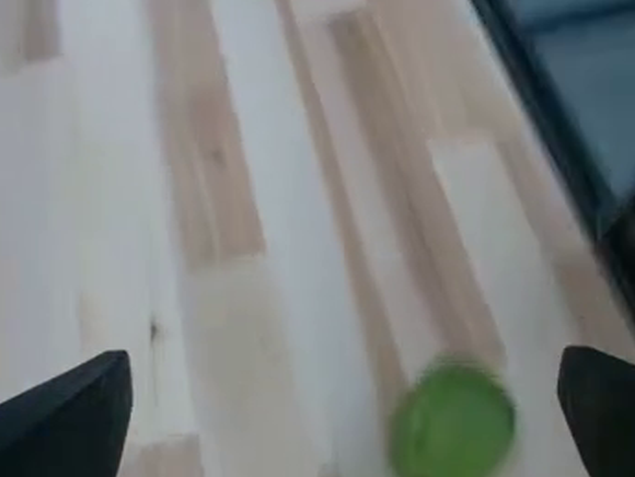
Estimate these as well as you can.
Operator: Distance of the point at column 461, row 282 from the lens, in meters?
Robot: 0.264 meters.
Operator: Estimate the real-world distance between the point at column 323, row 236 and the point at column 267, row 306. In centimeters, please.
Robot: 4.3 centimeters.
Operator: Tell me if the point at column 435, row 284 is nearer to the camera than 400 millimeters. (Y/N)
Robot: Y.
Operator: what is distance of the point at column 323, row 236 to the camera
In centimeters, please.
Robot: 27.8 centimeters.
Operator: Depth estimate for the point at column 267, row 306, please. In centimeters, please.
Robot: 26.2 centimeters.
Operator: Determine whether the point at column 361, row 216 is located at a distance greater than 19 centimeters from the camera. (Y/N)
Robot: Y.
